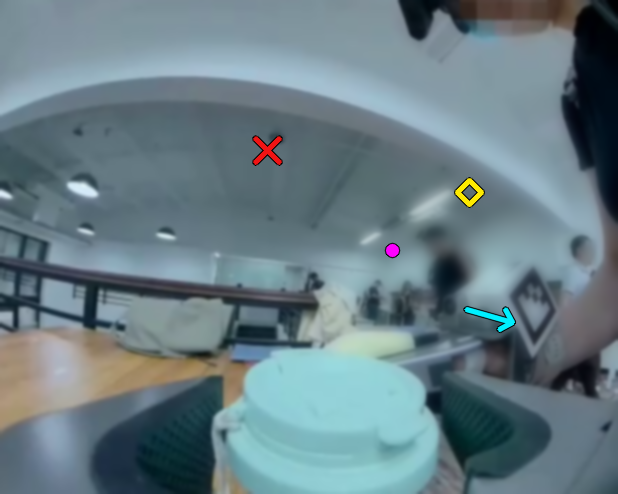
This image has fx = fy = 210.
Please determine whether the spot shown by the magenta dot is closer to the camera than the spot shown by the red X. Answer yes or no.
no
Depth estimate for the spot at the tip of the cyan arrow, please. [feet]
about 0.4 ft
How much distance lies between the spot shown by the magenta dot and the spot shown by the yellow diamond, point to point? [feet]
about 9.3 ft
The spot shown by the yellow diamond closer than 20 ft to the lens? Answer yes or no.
yes
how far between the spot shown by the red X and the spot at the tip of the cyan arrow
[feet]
about 13.1 ft
